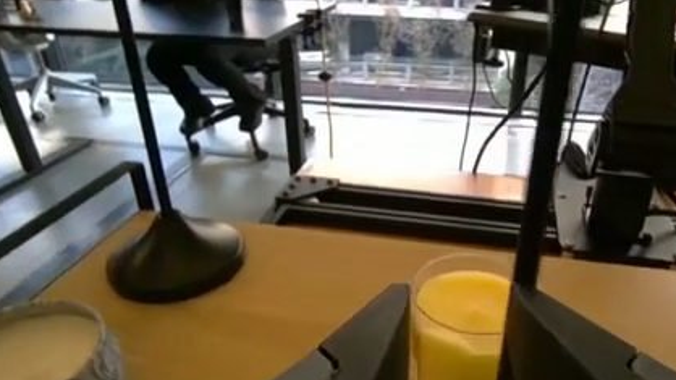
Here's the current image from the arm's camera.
You're trying to reach the round candle @ (x=463, y=296). Move left or right?
right
I'd like the distance from the camera to the round candle @ (x=463, y=296). Give it in cm. Roughly is fine. Just the number.
21
